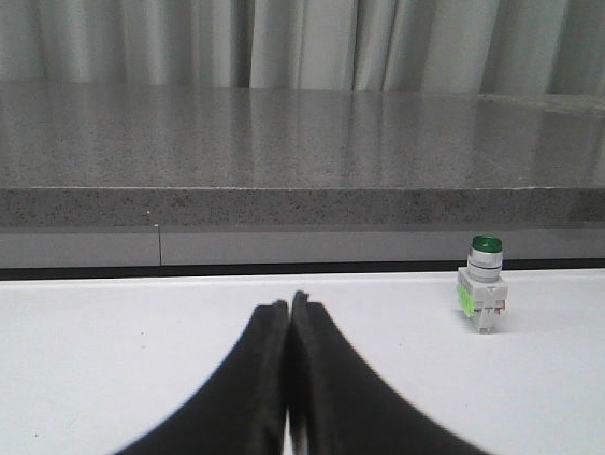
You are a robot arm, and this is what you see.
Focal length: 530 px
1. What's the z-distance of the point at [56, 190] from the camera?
about 0.48m
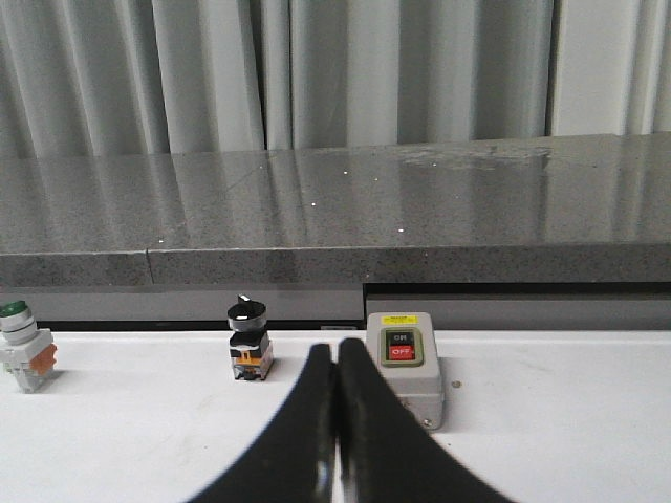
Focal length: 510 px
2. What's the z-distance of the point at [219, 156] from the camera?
about 1.08m
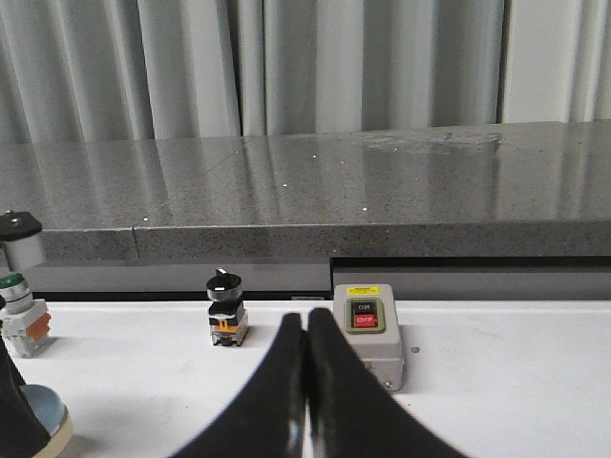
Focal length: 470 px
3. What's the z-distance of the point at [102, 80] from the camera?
about 1.18m
